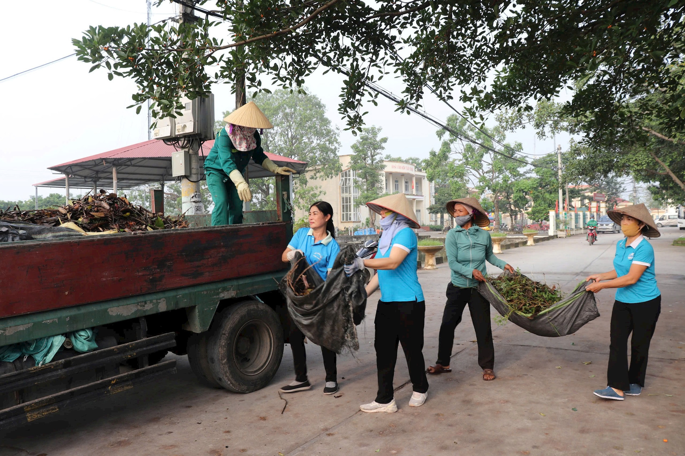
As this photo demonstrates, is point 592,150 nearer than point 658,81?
No

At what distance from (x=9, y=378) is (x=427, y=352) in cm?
424

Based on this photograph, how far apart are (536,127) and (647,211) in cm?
1857

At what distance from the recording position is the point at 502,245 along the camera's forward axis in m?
24.5

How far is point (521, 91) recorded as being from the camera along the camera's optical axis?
7984 mm

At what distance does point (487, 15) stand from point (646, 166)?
16.3m

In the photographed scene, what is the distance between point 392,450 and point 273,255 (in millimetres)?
2076

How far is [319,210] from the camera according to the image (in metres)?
4.14

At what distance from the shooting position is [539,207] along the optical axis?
44125 millimetres

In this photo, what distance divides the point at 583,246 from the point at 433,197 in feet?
124

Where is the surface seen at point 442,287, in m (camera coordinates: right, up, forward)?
(2.23, -1.34, 10.88)

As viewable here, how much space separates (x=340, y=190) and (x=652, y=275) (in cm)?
4432

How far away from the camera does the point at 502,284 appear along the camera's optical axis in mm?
4863

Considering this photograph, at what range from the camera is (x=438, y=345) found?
5.93m

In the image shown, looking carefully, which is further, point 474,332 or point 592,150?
point 592,150

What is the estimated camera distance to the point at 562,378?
4625 mm

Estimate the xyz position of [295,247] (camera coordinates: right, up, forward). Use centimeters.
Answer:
(-41, -17, 425)

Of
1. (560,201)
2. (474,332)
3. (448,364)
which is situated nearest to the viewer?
(448,364)

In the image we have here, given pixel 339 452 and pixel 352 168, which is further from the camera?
pixel 352 168

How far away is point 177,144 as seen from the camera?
340 inches

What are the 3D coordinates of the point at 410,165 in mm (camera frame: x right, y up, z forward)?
(7525, 6969, 54094)

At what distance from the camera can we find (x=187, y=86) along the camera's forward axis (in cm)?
536

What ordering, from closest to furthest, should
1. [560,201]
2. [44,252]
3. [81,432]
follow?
[44,252] < [81,432] < [560,201]
